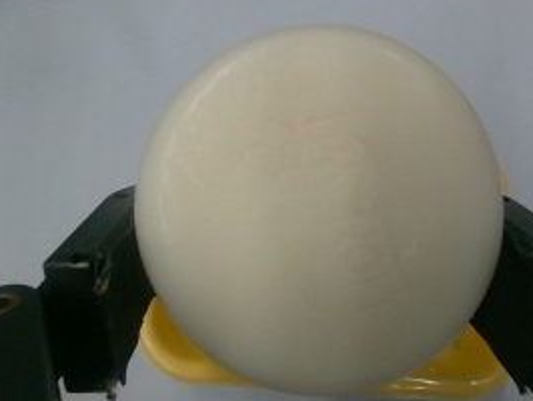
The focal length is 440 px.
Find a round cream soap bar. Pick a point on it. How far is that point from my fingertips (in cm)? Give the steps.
Where the fingertips would meet: at (294, 217), depth ~ 11.2 cm
Round cream soap bar: at (321, 197), depth ~ 6.0 cm
Forward = object depth - fingertip depth = 6.0 - 11.2 = -5.2 cm
Right of the fingertips ~ 0.0 cm
Down from the fingertips ~ -0.6 cm
Distance = sqrt(forward**2 + right**2 + down**2) = sqrt((-5.2)**2 + 0.0**2 + (-0.6)**2) = 5.2 cm
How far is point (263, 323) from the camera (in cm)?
6.2
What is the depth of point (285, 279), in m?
0.06
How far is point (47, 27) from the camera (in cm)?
21.5
